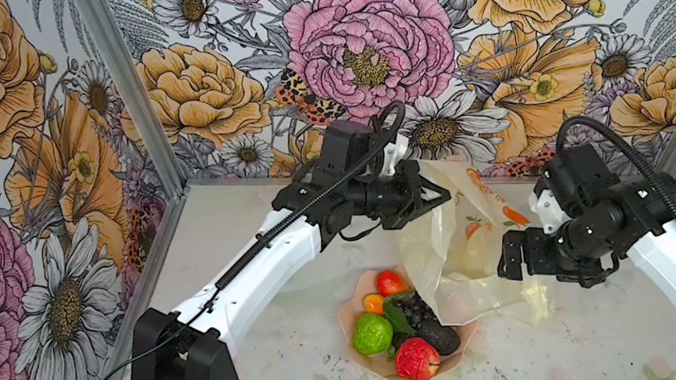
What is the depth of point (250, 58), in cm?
103.8
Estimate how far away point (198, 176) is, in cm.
128.3
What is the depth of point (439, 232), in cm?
77.6
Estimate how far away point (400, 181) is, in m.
0.73
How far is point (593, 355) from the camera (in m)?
0.96
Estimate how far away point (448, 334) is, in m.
0.89
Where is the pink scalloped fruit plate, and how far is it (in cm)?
(353, 305), 96.7 cm
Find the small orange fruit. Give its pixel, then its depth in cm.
(373, 304), 94.7 cm
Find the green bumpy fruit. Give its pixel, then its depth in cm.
(373, 334), 87.9 cm
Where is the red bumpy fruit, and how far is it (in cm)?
(416, 360), 83.5 cm
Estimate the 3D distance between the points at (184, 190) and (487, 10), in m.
0.82
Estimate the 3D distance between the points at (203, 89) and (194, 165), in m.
0.23
